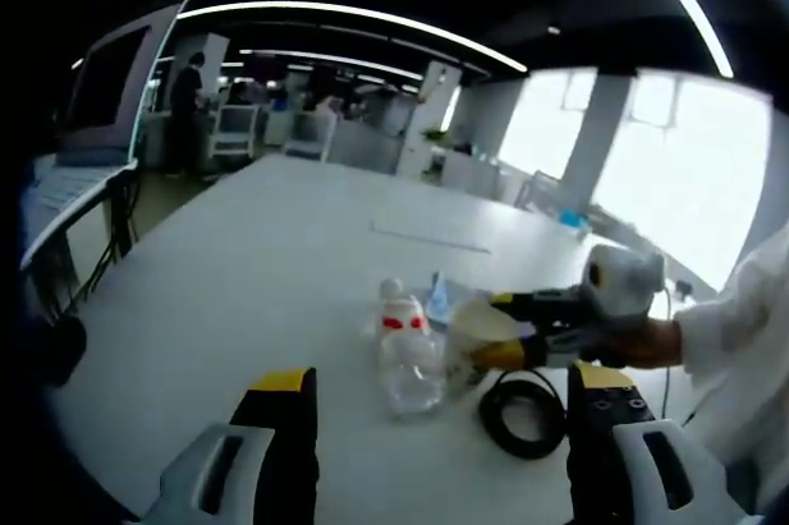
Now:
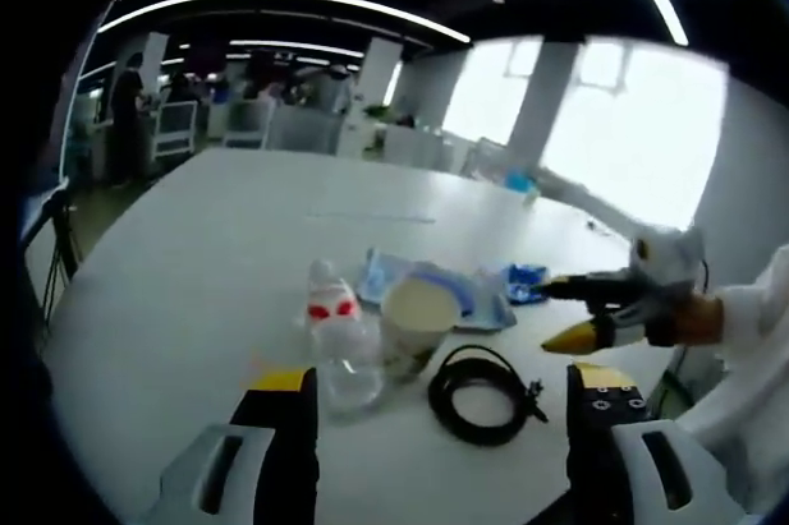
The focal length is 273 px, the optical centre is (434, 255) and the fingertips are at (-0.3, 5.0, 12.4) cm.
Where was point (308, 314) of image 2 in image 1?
[381, 325]
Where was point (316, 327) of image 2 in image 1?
[388, 337]
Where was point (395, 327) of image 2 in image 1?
[463, 343]
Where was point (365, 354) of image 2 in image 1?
[430, 365]
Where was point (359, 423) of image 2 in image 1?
[414, 426]
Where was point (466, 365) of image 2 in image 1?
[516, 386]
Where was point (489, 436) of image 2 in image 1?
[529, 450]
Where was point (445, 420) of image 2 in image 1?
[491, 431]
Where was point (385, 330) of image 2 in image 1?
[449, 346]
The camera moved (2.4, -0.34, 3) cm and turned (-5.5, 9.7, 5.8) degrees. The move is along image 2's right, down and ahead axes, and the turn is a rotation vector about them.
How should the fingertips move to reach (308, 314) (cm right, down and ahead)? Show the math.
In image 1: (381, 325)
Lens distortion: too large to triangulate
Estimated depth ≈ 22.9 cm
Right of the camera ≈ -11.7 cm
Down from the camera ≈ 5.5 cm
Offset = (right, down, depth) − fingertips = (-11.7, 5.5, 22.9) − (-0.3, 5.0, 12.4) = (-11.4, 0.5, 10.5) cm
Between the fingers? no
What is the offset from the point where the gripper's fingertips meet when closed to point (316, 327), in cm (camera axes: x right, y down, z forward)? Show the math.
In image 1: (388, 337)
Lens distortion: too large to triangulate
Estimated depth ≈ 21.7 cm
Right of the camera ≈ -10.4 cm
Down from the camera ≈ 6.4 cm
Offset = (right, down, depth) − fingertips = (-10.4, 6.4, 21.7) − (-0.3, 5.0, 12.4) = (-10.1, 1.4, 9.3) cm
Between the fingers? no
